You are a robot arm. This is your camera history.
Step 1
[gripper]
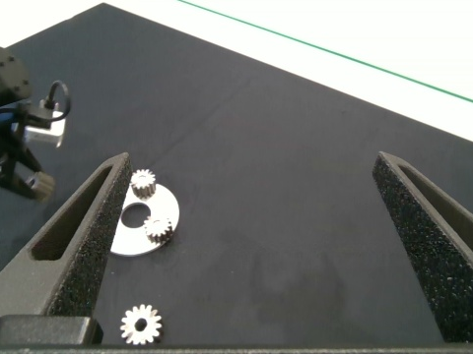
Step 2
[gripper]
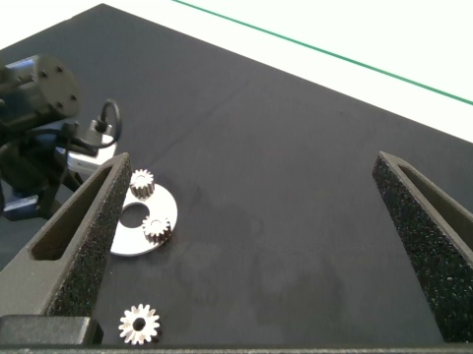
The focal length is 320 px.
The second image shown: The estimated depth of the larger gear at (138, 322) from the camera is 16.1 inches.
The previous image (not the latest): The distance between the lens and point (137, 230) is 19.7 inches.
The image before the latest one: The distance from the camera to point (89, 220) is 3.4 inches.
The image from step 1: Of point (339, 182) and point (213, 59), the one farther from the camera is point (213, 59).
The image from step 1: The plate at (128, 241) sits 19.2 inches from the camera.
